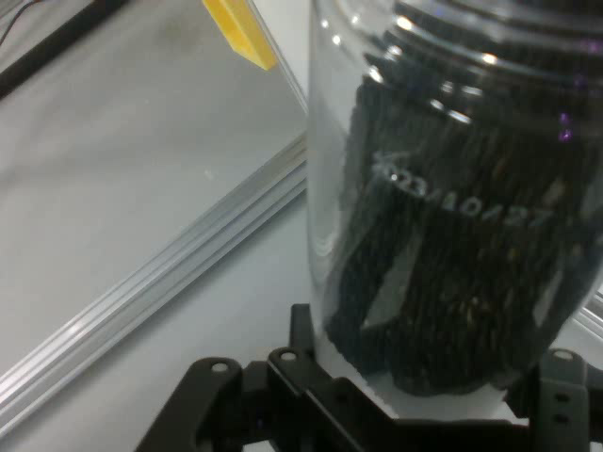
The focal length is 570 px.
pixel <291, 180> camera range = 0.96 metres
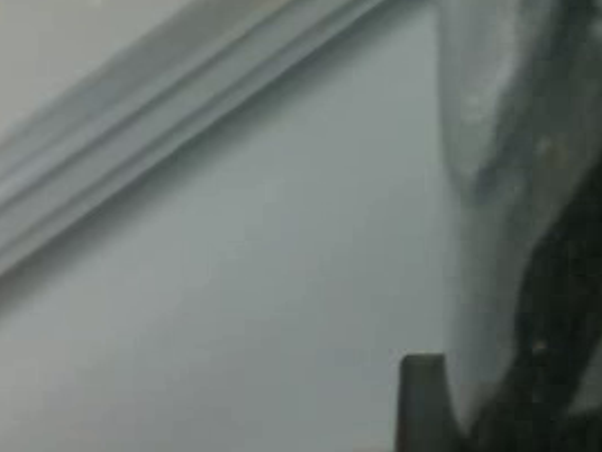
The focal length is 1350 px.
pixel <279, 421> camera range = 0.78 metres
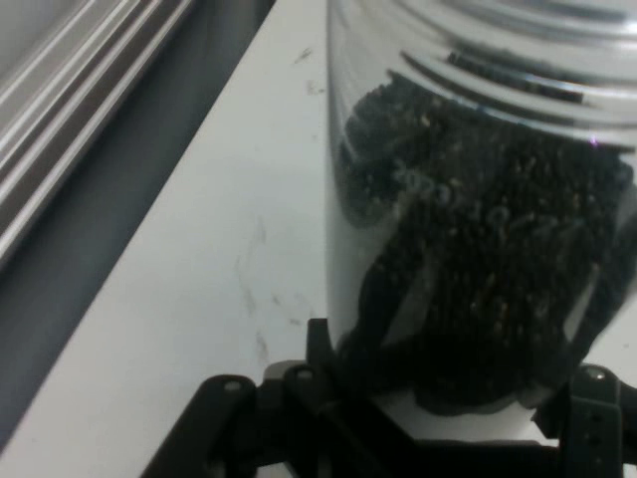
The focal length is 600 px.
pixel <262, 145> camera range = 0.37 metres
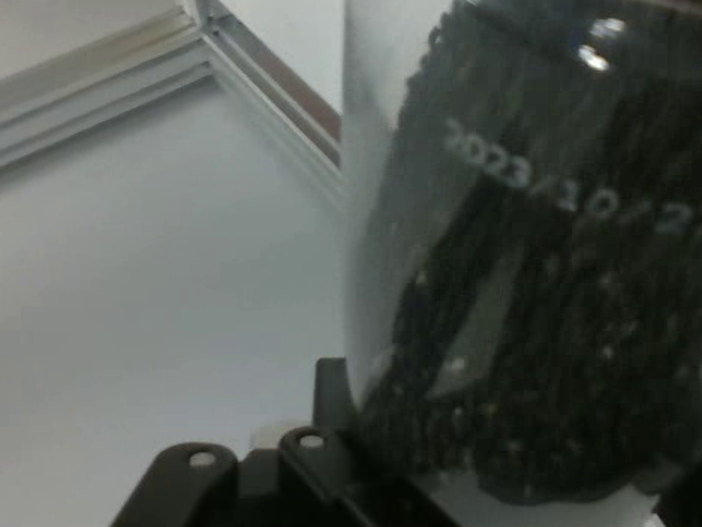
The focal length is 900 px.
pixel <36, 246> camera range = 0.82 metres
